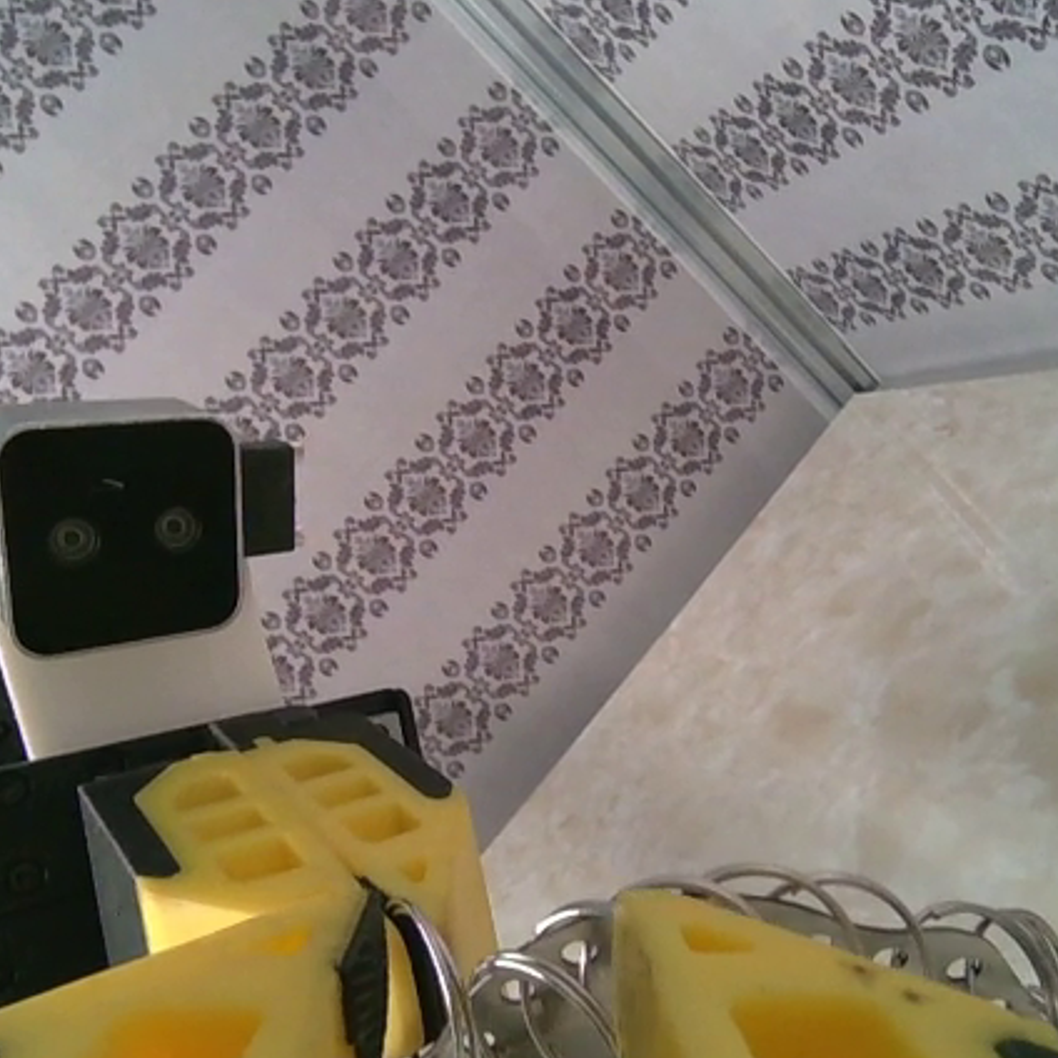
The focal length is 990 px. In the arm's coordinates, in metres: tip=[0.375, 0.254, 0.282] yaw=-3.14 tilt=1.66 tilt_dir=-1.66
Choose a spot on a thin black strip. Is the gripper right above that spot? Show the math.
Thin black strip: pixel (355, 981)
Spot straight below the gripper: below the picture
Gap right in the picture ≈ -0.005 m
Gap up in the picture ≈ -0.012 m, after correcting for the viewing angle (in raw pixels, the point is above the landing spot)
Picture right, in the arm's axes = (cos(yaw), sin(yaw)) = (cos(-3.14), sin(-3.14)) = (-1.000, -0.002)
Picture up, in the arm's axes = (-sin(yaw), cos(yaw)) = (0.002, -1.000)
Move = gap right × picture right + gap up × picture up = -0.005 × (-1.000, -0.002) + (-0.012) × (0.002, -1.000) = (0.005, 0.012) m
Target = tip + move = (0.375, 0.254) + (0.005, 0.012) = (0.380, 0.266) m
Length of the move = √(0.005² + 0.012²) = 0.013 m
Lined up (within 0.02 m)? 0.013 < 0.02, so yes
